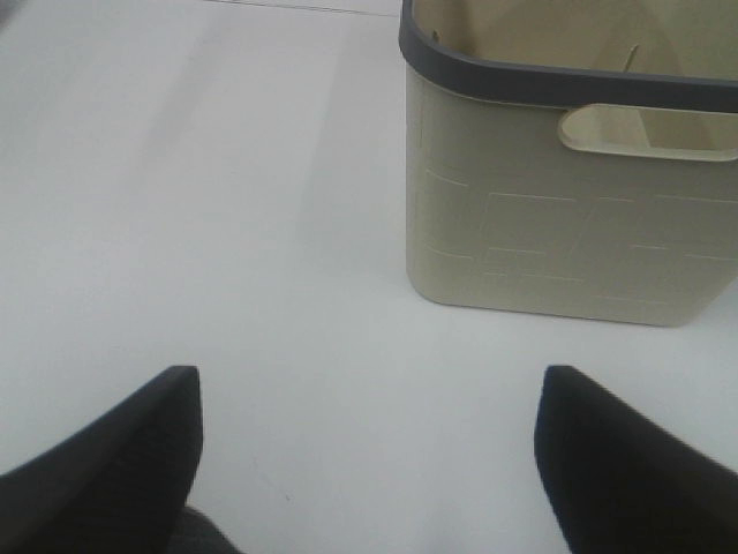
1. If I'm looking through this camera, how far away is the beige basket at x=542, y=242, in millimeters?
Around 339 millimeters.
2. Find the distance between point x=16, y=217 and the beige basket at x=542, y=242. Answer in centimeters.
roughly 40.2 centimeters
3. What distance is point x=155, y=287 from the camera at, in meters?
Around 0.422 meters.
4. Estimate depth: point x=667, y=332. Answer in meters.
0.402 meters.
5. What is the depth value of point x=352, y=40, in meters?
That's 0.624 meters.
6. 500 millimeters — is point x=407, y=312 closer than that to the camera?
yes
